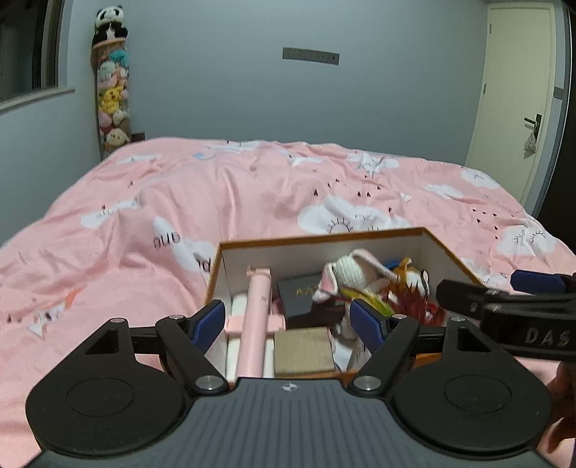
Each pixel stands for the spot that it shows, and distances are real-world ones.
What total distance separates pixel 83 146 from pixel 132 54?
31.61 inches

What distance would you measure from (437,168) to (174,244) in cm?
103.5

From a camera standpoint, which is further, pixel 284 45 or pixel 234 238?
pixel 284 45

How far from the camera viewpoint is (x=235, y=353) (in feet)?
0.950

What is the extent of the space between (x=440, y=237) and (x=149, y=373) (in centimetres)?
56.4

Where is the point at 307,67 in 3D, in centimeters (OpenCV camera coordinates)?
(13.9, -129.6, 170.0)

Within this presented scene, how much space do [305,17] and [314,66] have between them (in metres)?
0.415

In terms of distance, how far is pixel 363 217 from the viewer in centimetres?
53.3

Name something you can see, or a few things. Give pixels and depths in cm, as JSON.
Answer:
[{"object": "box", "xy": [446, 254], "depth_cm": 30.3}, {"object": "bed", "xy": [180, 202], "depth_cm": 45.0}]

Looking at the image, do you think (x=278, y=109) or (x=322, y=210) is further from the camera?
(x=278, y=109)

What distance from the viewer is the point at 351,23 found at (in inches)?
59.39

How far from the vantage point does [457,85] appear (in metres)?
1.775

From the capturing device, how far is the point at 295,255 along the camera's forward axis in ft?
1.177

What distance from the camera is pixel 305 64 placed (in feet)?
5.543

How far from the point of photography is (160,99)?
168.9cm

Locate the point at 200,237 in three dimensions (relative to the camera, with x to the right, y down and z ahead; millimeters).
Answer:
(-142, -7, 415)

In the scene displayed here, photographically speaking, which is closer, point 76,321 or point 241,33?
point 76,321

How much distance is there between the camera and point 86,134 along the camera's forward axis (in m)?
1.418
